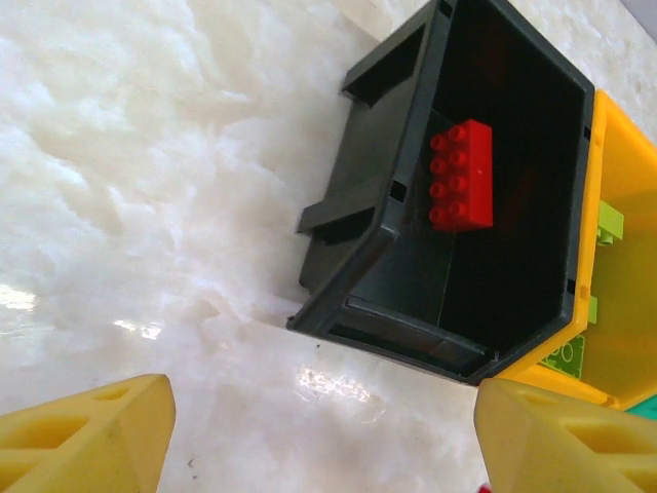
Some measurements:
the black container at pixel (371, 205) distance to camera:
15.2 centimetres.
camera range to pixel (259, 57):
21.6 centimetres.
pixel (252, 38) distance from the black container at pixel (371, 205):
12.8 centimetres.
pixel (485, 28) depth estimate:
20.0 centimetres.
3D dist pixel (259, 57) to pixel (446, 350):
18.1 centimetres.
pixel (567, 138) / pixel (55, 470) distance:
25.9 centimetres.
